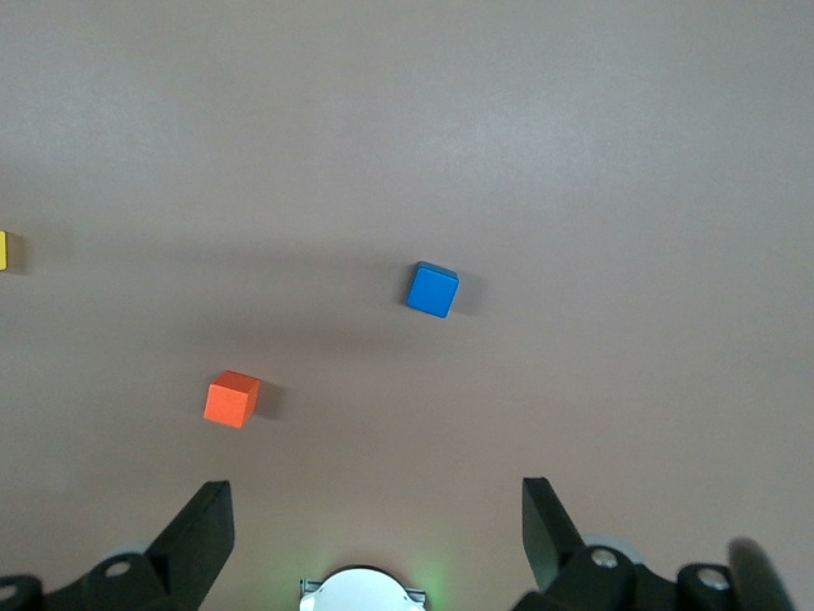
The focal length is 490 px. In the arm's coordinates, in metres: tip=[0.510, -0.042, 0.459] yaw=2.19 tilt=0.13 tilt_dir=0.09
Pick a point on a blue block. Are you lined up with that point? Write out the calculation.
Blue block: pixel (434, 289)
Spot straight below the gripper: (420, 277)
Gap right in the picture: about 0.015 m
Gap up in the picture: about -0.013 m
Picture right, in the arm's axes = (cos(yaw), sin(yaw)) = (cos(2.19), sin(2.19)) = (-0.580, 0.814)
Picture up, in the arm's axes = (-sin(yaw), cos(yaw)) = (-0.814, -0.580)
Move = gap right * picture right + gap up * picture up = 0.015 * (-0.580, 0.814) + (-0.013) * (-0.814, -0.580) = (0.002, 0.020) m
New position = tip + move = (0.510, -0.042) + (0.002, 0.020) = (0.512, -0.022) m
Distance to move = sqrt(0.002^2 + 0.020^2) = 0.02010 m
Lined up (within 0.02 m)? 0.02010 >= 0.02, so no
